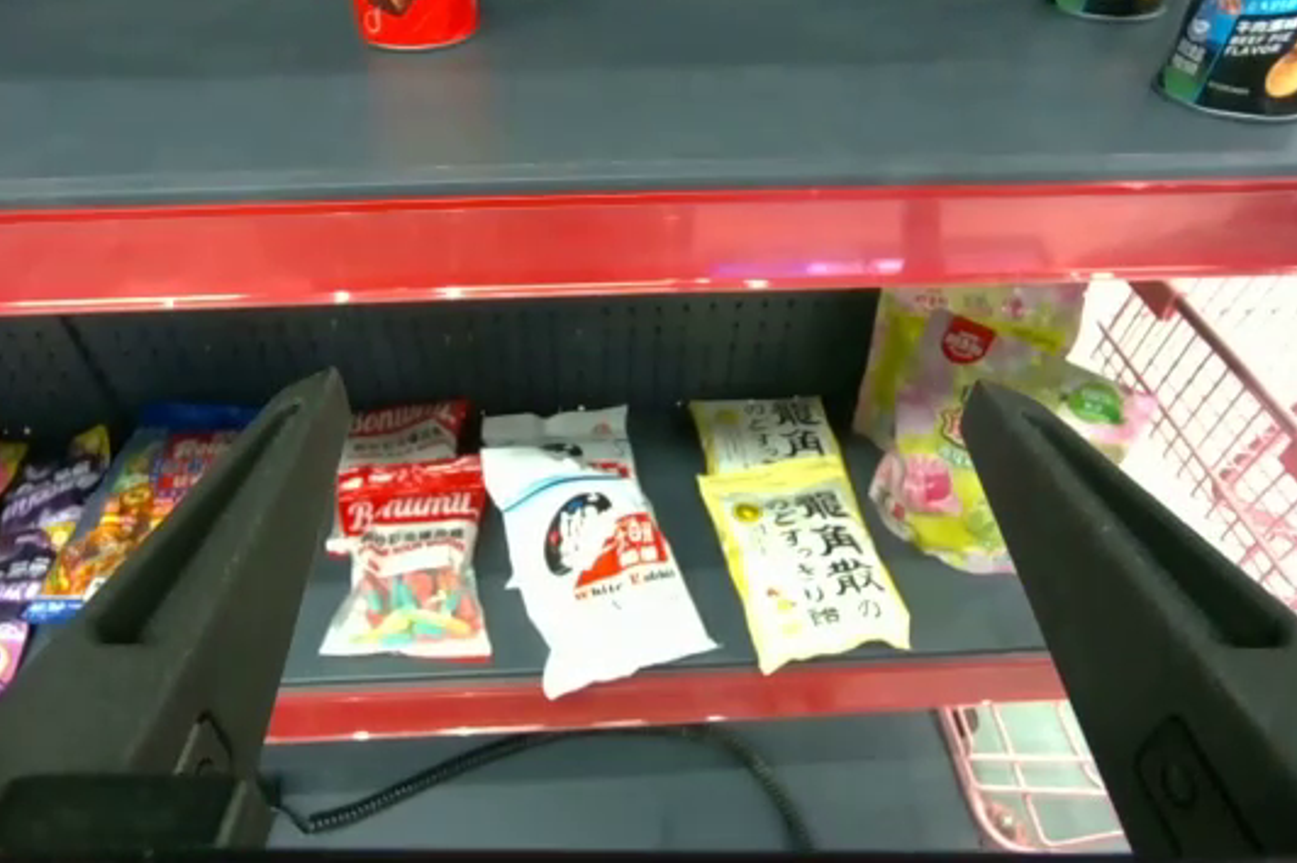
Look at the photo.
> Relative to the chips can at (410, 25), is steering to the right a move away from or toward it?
Away from.
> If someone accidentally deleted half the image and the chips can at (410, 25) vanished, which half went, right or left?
Left.
